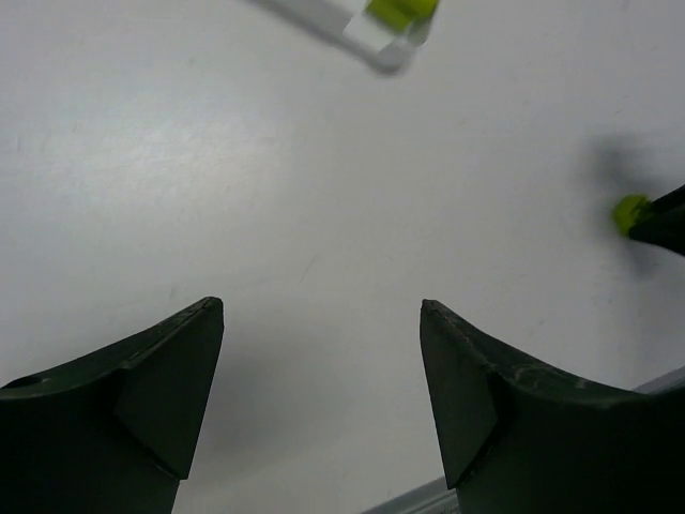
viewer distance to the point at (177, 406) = 4 inches
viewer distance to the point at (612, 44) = 17 inches
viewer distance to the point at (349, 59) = 12 inches
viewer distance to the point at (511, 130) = 15 inches
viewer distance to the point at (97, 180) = 10 inches
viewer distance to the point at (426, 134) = 14 inches
